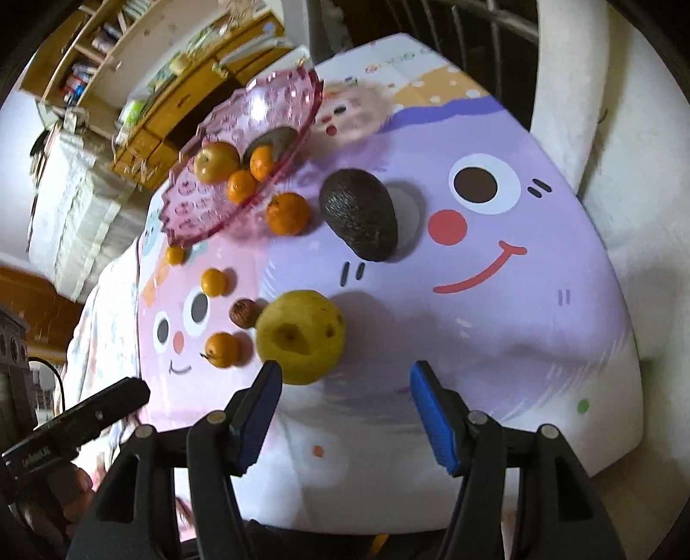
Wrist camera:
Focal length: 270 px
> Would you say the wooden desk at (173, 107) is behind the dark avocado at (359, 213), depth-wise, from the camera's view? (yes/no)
Yes
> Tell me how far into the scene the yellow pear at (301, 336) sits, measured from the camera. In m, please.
0.178
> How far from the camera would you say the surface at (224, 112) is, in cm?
30.8
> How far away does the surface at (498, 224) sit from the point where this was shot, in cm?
18.4
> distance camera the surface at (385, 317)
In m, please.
0.210
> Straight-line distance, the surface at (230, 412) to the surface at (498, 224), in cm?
21.9
